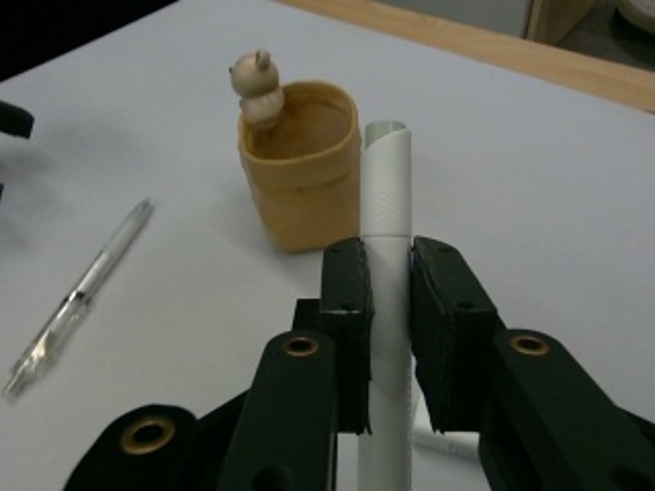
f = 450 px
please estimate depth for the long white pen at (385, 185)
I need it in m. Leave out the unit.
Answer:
0.092
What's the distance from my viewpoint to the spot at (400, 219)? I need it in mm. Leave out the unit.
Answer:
92
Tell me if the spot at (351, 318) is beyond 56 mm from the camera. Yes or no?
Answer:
Yes.
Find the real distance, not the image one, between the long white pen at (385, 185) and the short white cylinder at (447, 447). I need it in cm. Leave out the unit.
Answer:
14.9
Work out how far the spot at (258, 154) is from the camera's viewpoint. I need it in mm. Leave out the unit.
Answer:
264
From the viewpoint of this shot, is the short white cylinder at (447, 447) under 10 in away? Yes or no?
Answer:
Yes.
